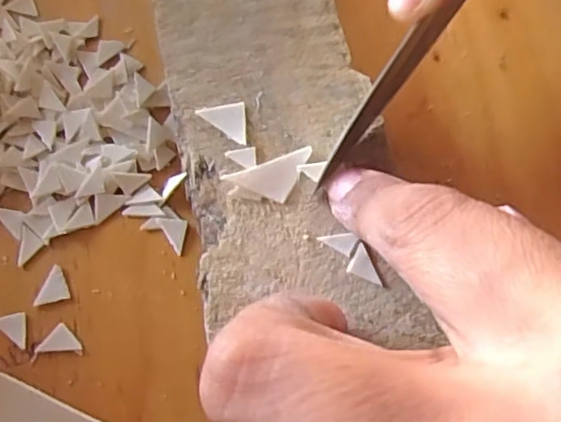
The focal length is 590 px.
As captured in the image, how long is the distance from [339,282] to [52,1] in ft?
0.424

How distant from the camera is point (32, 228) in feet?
0.531

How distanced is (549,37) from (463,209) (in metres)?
0.109

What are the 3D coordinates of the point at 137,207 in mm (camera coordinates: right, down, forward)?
(-39, -1, 163)

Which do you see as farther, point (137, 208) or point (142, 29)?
point (142, 29)

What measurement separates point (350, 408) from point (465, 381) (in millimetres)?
17

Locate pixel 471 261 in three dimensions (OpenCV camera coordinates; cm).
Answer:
(3.0, 0.8, 9.4)

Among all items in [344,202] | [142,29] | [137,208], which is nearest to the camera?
[344,202]

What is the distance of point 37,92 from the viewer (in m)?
0.175

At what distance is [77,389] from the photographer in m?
0.147

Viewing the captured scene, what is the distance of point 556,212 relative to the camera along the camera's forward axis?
0.528 ft

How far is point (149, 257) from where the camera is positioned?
0.159 m

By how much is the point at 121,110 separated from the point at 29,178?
32 millimetres

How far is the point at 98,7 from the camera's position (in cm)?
18.7

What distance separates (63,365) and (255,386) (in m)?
0.084

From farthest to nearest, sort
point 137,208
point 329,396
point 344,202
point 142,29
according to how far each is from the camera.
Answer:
point 142,29 > point 137,208 > point 344,202 > point 329,396

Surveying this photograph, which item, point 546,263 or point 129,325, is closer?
point 546,263

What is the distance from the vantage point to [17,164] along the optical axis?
0.166m

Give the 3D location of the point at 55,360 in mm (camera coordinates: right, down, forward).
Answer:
(-57, 38, 150)

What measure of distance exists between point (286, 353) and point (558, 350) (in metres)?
0.037

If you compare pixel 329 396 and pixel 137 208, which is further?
pixel 137 208

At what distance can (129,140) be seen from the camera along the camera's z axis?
0.554ft

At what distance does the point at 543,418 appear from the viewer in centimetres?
7.4
